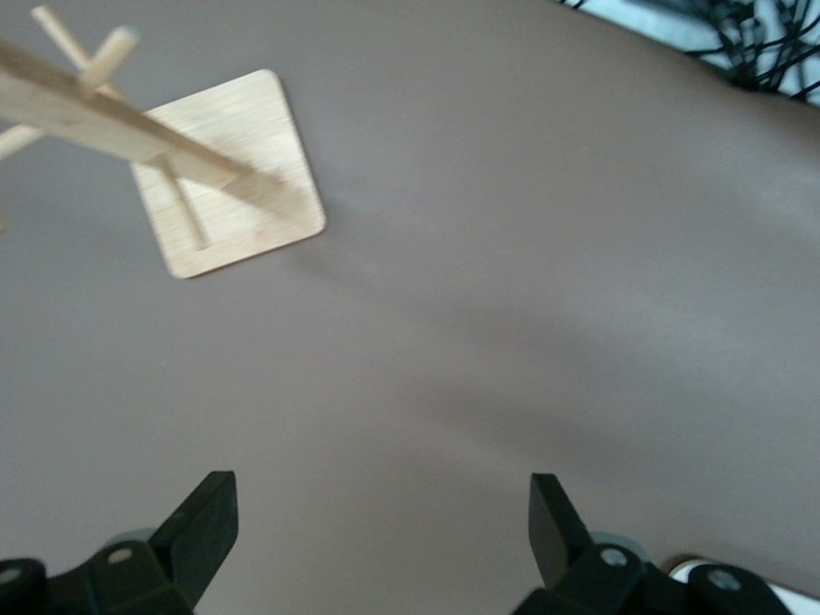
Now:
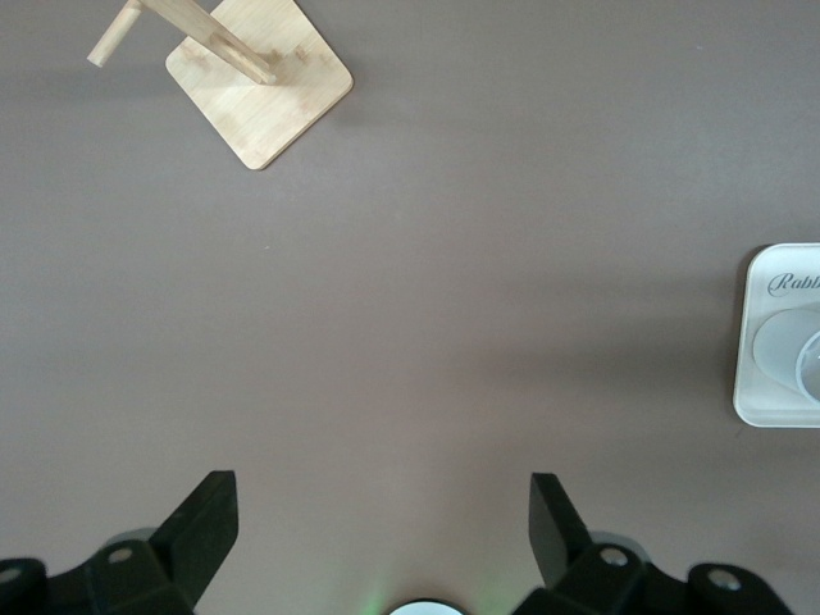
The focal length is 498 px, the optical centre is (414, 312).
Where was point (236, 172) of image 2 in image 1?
[160, 276]
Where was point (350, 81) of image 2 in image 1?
[322, 225]
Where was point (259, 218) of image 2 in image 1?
[166, 329]
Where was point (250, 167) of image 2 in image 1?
[176, 273]
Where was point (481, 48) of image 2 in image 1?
[474, 246]
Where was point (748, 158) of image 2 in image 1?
[705, 459]
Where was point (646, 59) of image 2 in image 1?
[638, 323]
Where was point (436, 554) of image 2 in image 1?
out of view
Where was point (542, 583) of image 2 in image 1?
on the gripper
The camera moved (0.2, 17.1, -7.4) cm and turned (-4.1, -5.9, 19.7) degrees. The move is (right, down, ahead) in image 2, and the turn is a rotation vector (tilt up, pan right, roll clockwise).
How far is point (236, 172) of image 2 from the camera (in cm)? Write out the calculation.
Match in image 1: (160, 276)
Lens distortion: small
Corrected for the turn = (160, 276) rotated by (4.1, 5.9, -19.7) degrees = (217, 319)
Disparity in y = 319 − 172 = 147 px
Pixels from centre = 319 − 312 = 7 px
Depth = (focal length × move down − pixels from centre × move ahead) ÷ disparity = (498 × 17.1 − 7 × (-7.4)) ÷ 147 = (8515.8 − (-51.8)) ÷ 147 = 8567.6 ÷ 147 = 58.3 cm
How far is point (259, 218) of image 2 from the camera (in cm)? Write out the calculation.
Match in image 1: (166, 329)
Lens distortion: small
Corrected for the turn = (166, 329) rotated by (4.1, 5.9, -19.7) degrees = (240, 364)
Disparity in y = 364 − 218 = 146 px
Pixels from centre = 364 − 312 = 52 px
Depth = (focal length × move down − pixels from centre × move ahead) ÷ disparity = (498 × 17.1 − 52 × (-7.4)) ÷ 146 = (8515.8 − (-384.8)) ÷ 146 = 8900.6 ÷ 146 = 61.0 cm
